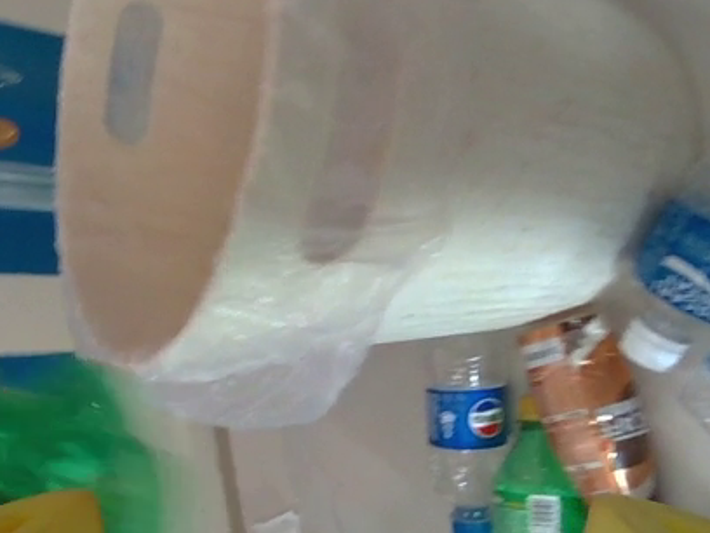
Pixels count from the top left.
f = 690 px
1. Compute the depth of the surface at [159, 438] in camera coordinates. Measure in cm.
roughly 87 cm
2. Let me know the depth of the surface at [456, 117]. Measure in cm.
roughly 26 cm
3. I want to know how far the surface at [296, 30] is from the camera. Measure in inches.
roughly 8 in
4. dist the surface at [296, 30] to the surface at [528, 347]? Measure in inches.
roughly 11 in
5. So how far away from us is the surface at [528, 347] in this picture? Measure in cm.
roughly 41 cm
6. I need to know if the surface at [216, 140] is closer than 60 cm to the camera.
yes
